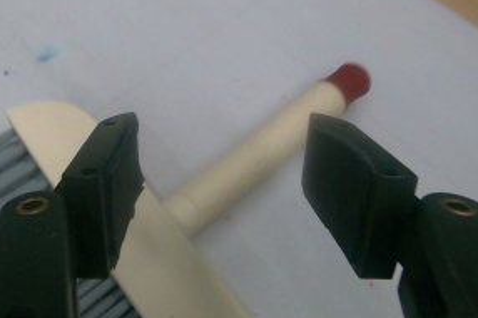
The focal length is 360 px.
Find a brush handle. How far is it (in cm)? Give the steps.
Location: (209, 193)
Edges: (258, 131), (282, 161)
Size in the image = √((282 − 258)² + (161 − 131)²) = 38 px
Actual size ≈ 2.0 cm
Depth = focal length × actual size / size in the image = 360 × 2.0 / 38 = 18.9 cm
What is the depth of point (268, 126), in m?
0.200
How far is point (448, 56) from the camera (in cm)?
26.2
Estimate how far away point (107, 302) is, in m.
0.136
